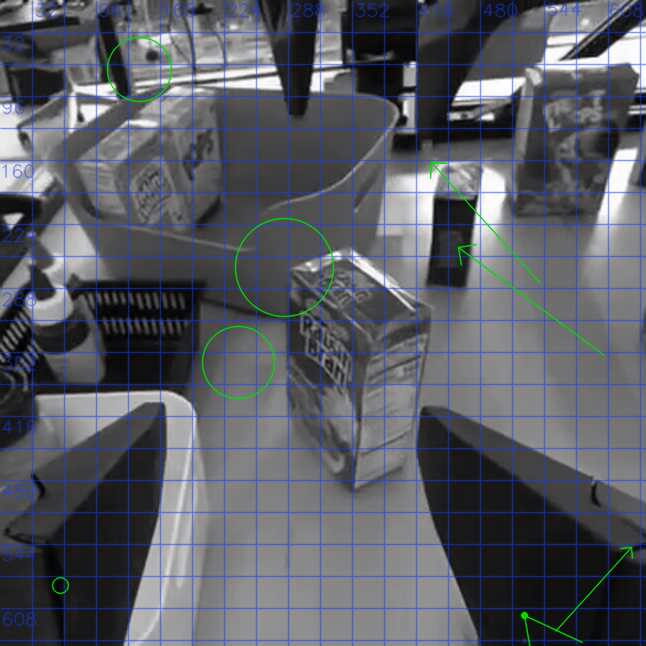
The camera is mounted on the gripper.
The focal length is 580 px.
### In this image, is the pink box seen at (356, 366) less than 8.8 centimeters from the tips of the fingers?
nope

